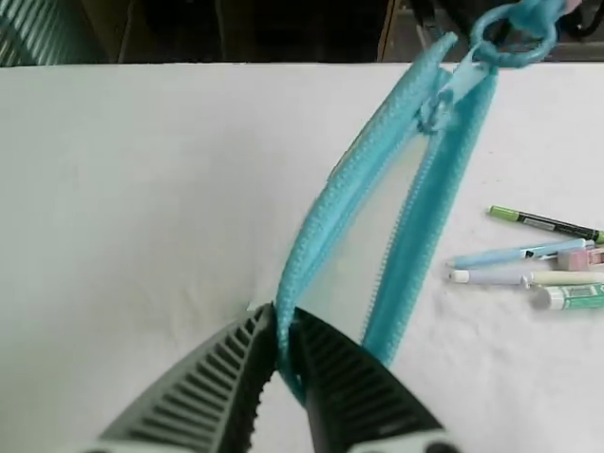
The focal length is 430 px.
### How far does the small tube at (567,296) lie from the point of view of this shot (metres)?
0.356 metres.

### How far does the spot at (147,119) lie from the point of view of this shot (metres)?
0.487 metres.

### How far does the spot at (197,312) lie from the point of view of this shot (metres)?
0.360 metres.

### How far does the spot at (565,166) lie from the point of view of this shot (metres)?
0.447 metres.

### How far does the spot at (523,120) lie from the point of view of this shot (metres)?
0.484 metres.

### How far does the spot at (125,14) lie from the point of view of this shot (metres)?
1.312 metres.

